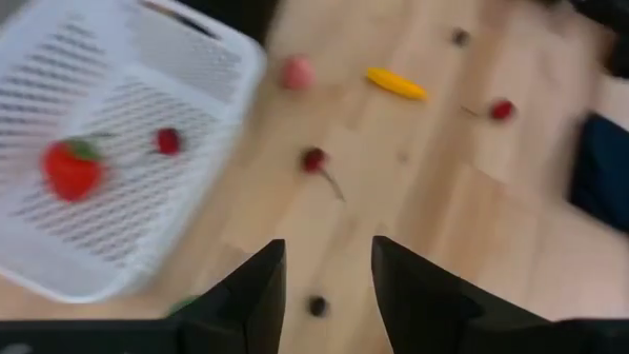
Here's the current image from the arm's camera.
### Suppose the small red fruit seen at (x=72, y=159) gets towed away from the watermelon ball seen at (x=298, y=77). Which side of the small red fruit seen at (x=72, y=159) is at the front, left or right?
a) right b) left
b

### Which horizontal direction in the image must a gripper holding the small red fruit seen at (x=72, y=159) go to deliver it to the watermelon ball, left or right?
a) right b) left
a

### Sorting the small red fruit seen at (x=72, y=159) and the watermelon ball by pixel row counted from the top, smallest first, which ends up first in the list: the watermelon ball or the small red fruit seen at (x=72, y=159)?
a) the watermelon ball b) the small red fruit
a

